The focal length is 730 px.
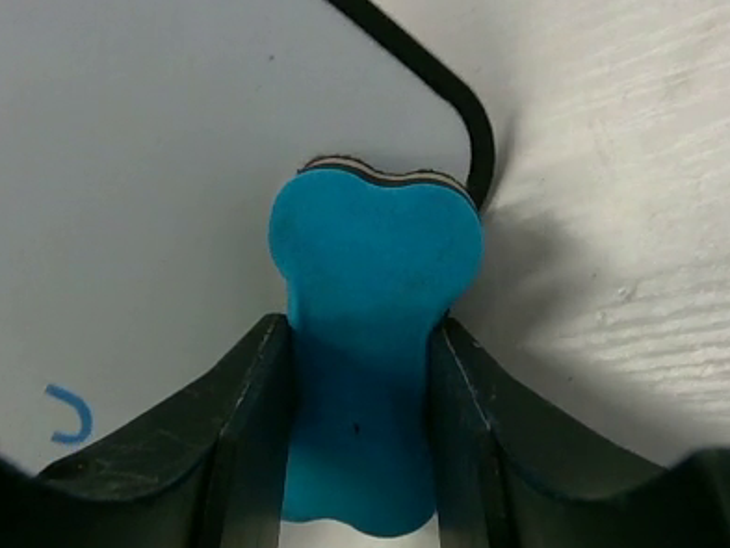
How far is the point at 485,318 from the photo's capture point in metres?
0.16

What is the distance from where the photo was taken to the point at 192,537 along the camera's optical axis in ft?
0.21

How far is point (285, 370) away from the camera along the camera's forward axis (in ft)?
0.42

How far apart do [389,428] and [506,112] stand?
7.4 cm

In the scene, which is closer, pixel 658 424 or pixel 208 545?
pixel 208 545

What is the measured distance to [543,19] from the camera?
0.16m

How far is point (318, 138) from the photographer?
0.473ft

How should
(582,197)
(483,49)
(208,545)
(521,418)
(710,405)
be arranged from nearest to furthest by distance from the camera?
(208,545) → (521,418) → (710,405) → (582,197) → (483,49)

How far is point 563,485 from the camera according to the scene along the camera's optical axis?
66 mm

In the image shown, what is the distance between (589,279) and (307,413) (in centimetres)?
6.0

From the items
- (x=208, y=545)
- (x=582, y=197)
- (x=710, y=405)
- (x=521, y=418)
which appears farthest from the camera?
(x=582, y=197)

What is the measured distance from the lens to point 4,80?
0.432 ft

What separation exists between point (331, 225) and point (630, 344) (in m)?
0.06

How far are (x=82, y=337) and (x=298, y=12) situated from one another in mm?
79

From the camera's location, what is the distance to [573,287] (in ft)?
0.47

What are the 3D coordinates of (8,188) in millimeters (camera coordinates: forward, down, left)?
(139, -16, 69)

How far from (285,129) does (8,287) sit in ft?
0.21

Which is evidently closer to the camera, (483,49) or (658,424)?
(658,424)

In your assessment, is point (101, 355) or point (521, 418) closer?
point (521, 418)

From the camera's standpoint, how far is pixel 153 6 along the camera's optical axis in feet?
0.43

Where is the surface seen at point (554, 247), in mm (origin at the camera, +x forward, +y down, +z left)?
(148, -5, -38)

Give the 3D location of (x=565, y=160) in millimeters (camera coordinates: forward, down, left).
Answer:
(150, -23, -41)
